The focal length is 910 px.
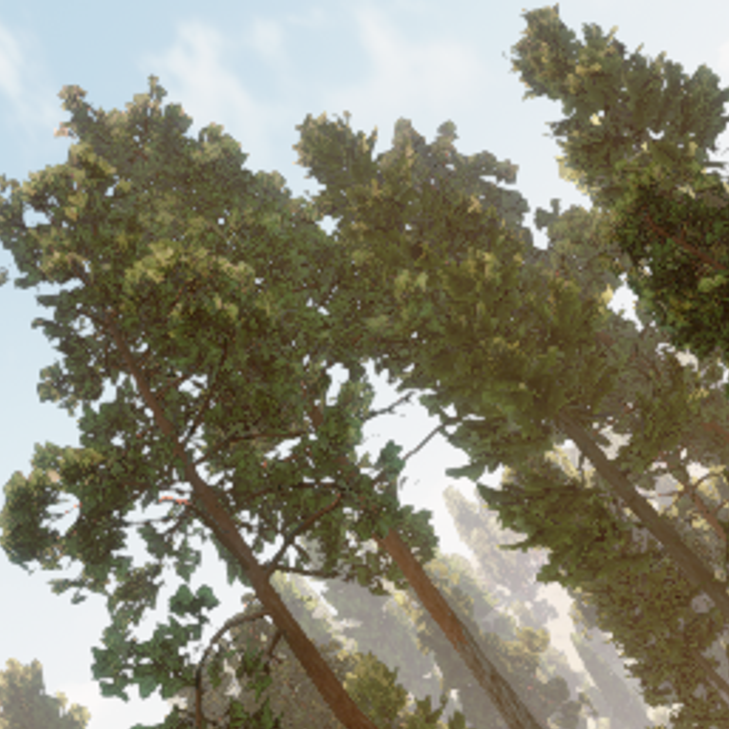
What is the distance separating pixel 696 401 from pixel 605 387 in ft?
21.0

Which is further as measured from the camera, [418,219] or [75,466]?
[418,219]

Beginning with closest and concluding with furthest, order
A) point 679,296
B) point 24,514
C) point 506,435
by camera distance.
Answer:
point 679,296, point 24,514, point 506,435

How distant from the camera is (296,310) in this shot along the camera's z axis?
52.2 metres

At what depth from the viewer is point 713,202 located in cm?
5303

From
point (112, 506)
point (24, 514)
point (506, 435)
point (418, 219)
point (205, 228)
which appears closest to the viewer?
point (24, 514)

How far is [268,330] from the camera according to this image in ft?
151

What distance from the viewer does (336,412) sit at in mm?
43373

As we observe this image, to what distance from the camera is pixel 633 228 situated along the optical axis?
3247 cm

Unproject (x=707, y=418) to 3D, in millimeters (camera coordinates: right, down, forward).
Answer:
(22526, 3223, 64109)

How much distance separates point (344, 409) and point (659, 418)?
66.4 ft

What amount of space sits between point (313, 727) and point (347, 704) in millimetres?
39438

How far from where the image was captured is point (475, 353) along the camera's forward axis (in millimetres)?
55835

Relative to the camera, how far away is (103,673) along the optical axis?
36398 millimetres

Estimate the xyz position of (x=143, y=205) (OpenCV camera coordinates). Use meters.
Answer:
(-15.50, -11.12, 60.66)

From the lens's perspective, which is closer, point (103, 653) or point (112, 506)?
point (103, 653)

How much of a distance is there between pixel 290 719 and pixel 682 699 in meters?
28.8

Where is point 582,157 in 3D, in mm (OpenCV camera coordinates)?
(12772, -12644, 55029)

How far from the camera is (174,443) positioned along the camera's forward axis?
38.4 metres

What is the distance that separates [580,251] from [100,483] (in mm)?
39373

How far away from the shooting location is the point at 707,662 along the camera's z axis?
207 ft

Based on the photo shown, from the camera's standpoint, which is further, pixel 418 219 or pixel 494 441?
pixel 418 219

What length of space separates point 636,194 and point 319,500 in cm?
2140
